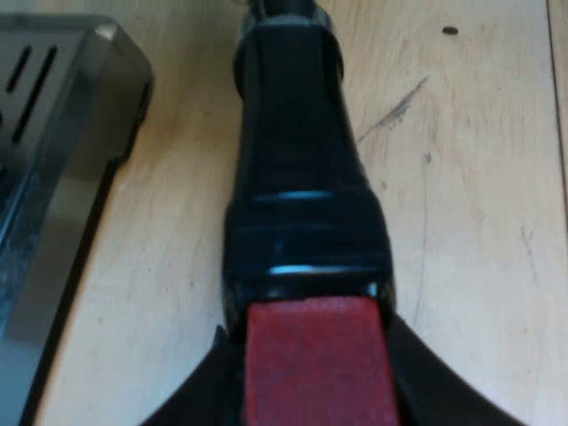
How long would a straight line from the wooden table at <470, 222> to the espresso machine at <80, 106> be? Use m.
0.216 m

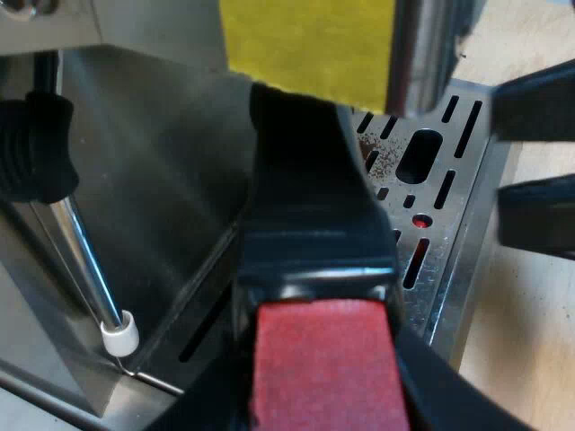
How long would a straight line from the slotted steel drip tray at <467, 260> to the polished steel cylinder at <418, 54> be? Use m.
0.233 m

